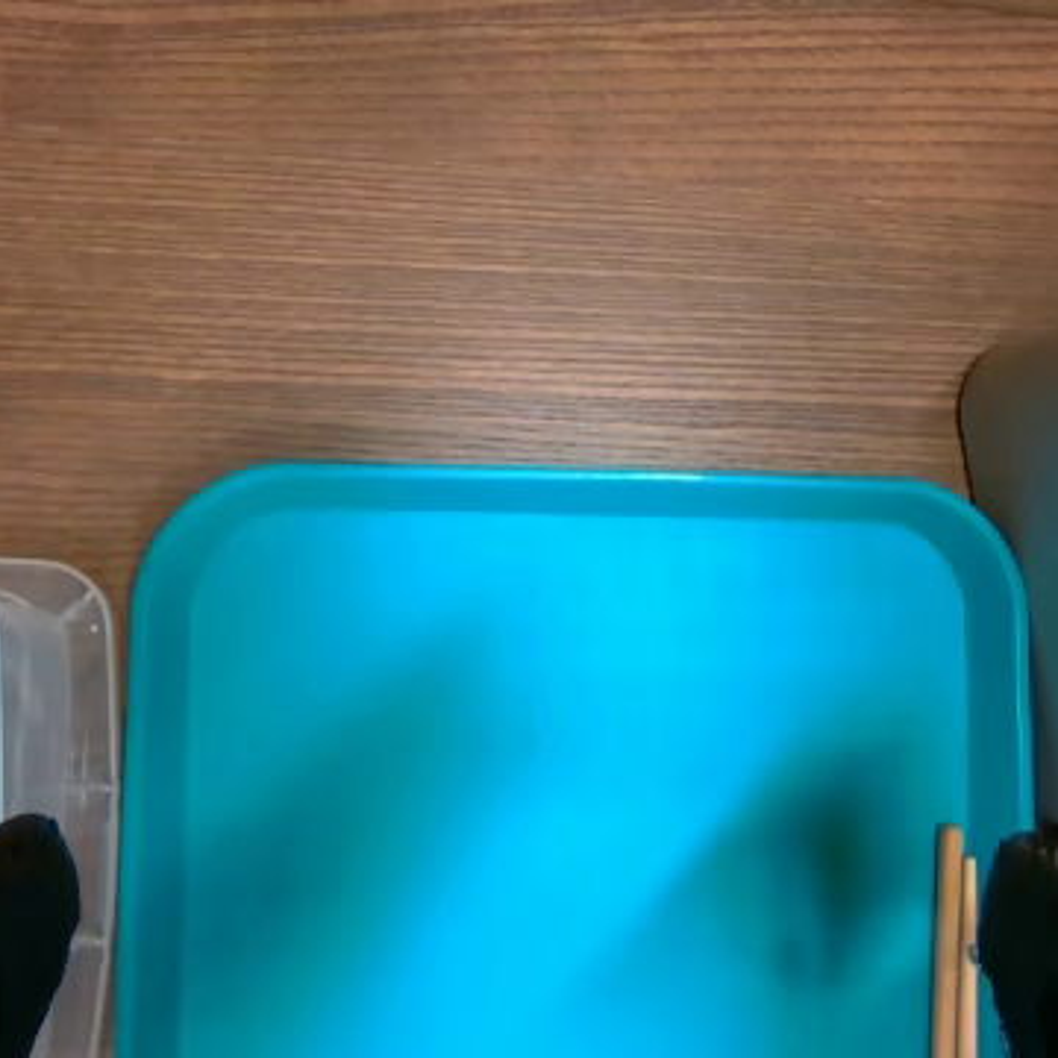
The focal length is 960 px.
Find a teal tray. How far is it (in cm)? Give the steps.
Pixel: (571, 721)
Opposite edges: (127, 761), (1027, 761)
Apparent size = 1027 - 127 = 900 px
Actual size ≈ 29.9 cm
Depth = focal length × actual size / apparent size = 960 × 29.9 / 900 = 31.9 cm
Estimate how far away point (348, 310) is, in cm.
32.3
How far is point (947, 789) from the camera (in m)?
0.341
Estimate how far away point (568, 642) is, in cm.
32.4
